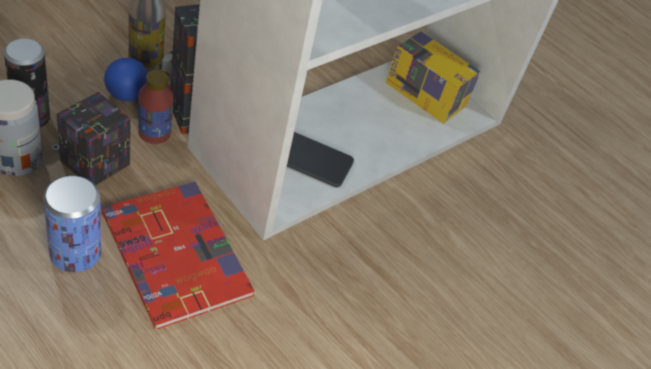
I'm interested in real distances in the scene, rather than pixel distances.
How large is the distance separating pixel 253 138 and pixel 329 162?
0.683 feet

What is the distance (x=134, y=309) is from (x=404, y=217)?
16.48 inches

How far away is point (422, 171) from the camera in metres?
1.335

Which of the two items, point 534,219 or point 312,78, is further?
point 312,78

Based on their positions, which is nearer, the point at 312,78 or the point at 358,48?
the point at 358,48

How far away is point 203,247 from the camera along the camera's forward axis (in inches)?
45.30

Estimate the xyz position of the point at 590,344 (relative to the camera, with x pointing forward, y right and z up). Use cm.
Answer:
(117.6, 36.6, -22.0)

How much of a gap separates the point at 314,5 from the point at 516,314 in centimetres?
54.7

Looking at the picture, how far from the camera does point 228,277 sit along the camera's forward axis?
3.699ft

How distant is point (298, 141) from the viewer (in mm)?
1298

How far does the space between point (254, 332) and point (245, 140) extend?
0.819 ft

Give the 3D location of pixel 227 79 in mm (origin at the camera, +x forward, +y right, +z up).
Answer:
(1096, -126, 135)

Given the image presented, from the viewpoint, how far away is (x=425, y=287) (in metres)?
1.188

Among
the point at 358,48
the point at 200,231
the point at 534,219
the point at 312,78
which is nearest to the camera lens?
the point at 358,48

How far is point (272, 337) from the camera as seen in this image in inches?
43.02

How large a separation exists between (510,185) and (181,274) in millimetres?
548

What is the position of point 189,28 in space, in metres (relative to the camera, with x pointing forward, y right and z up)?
(1.164, -0.186, 0.213)

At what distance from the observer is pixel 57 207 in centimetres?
101.5

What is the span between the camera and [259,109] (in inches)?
41.67

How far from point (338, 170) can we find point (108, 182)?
334 millimetres

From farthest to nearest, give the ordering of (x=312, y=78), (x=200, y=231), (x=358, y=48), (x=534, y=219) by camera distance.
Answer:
(x=312, y=78)
(x=534, y=219)
(x=200, y=231)
(x=358, y=48)

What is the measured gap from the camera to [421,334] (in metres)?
1.136

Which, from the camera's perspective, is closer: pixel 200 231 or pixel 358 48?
pixel 358 48
